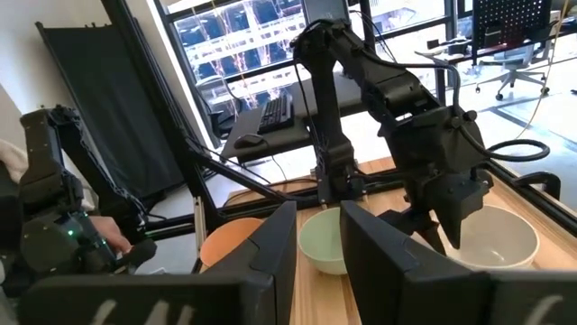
Question: What depth would a depth sensor at the camera report for the point at 182,141? Round it.
Answer: Estimated at 28 inches.

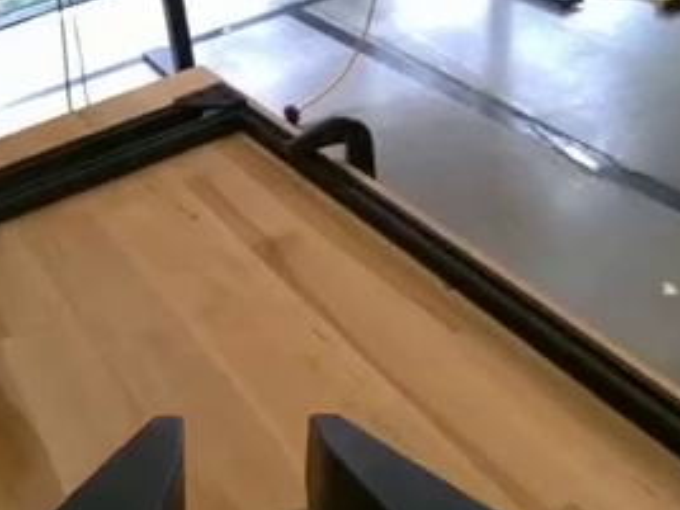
Question: What depth would a depth sensor at the camera report for the point at 366,54? Round it.
Answer: Estimated at 125 inches.

